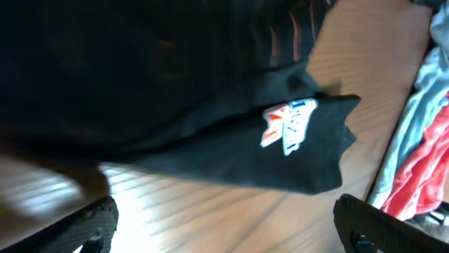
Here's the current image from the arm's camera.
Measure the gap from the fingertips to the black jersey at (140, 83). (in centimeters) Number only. 6.3
